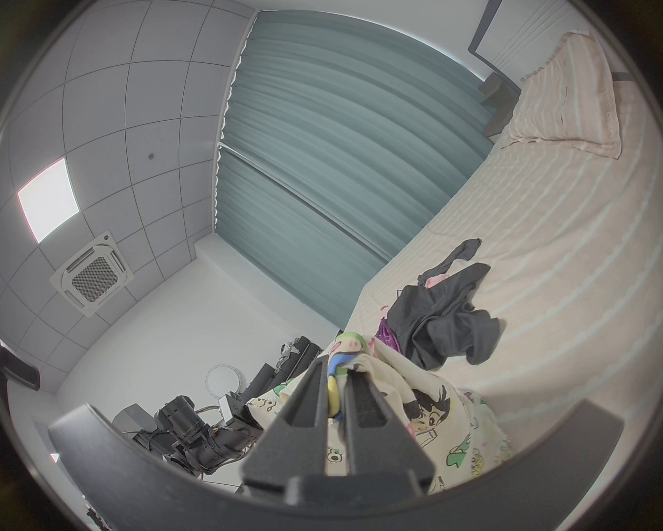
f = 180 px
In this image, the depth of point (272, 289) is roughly 2.779 m.
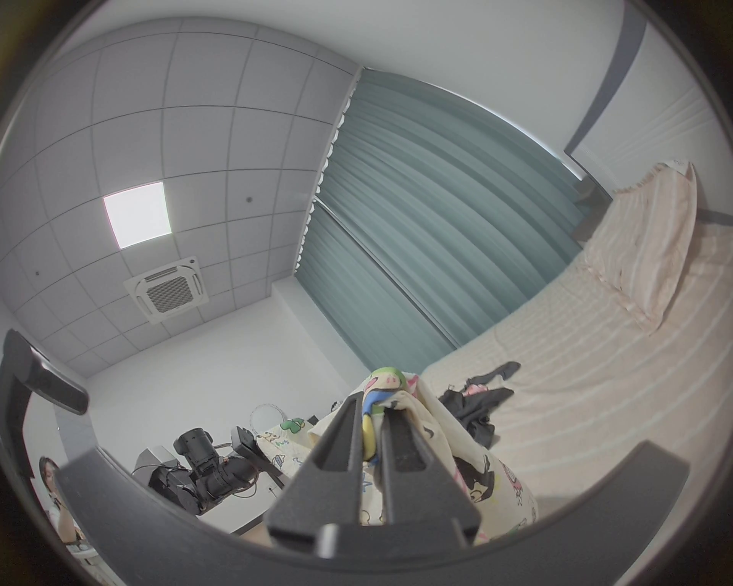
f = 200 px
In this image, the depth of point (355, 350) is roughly 3.096 m.
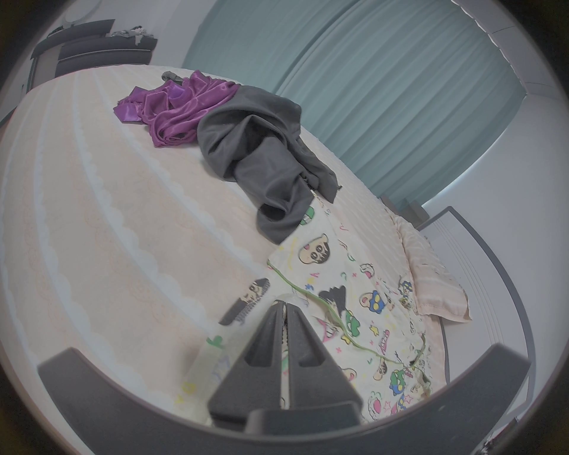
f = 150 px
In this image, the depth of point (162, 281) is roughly 0.104 m.
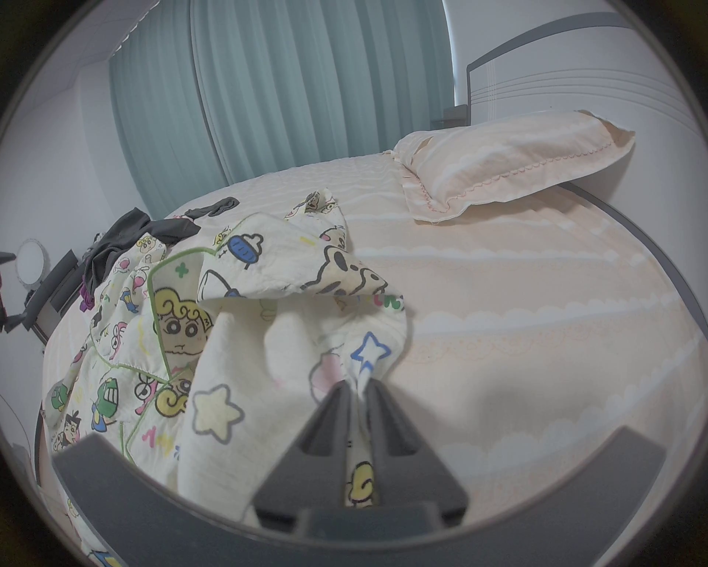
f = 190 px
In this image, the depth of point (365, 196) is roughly 0.290 m.
